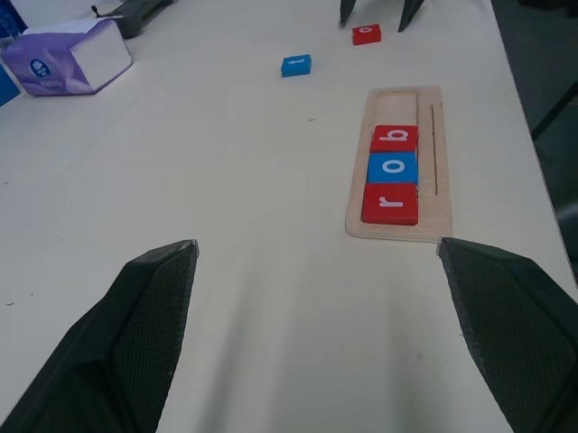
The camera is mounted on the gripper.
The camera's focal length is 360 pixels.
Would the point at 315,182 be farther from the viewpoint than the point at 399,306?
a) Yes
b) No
a
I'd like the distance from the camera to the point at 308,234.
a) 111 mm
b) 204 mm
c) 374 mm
b
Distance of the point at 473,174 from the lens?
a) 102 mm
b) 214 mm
b
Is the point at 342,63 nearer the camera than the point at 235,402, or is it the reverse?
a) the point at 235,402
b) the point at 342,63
a
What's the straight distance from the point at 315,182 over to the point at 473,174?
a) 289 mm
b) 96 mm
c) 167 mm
b
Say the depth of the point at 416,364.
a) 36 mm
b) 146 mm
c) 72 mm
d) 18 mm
b
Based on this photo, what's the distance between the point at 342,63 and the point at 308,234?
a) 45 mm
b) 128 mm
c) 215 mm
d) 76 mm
c
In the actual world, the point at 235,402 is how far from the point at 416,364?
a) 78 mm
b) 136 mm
a
